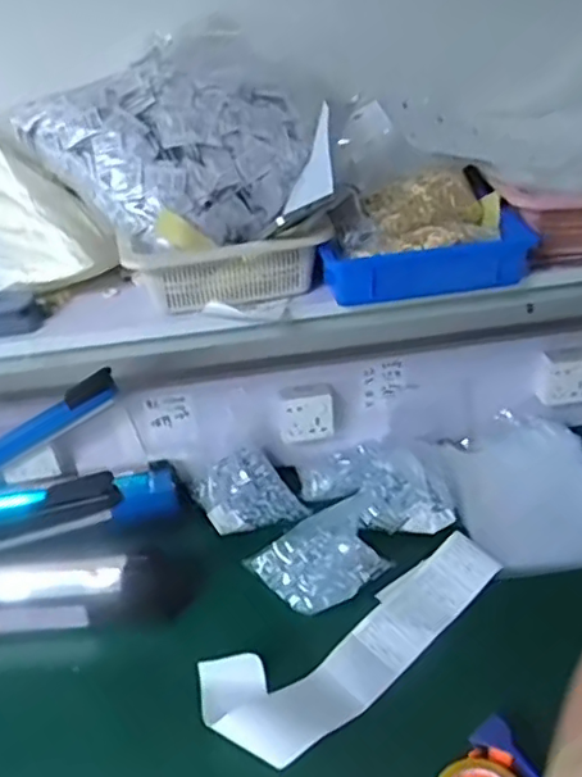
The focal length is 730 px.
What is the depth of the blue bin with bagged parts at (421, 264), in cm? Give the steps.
Opposite edges: (324, 283), (538, 236)
Real size ≈ 26.2 cm
Size in the image = √((538 - 324)² + (283 - 236)²) = 219 px
Depth = focal length × real size / size in the image = 730 × 26.2 / 219 = 87.3 cm
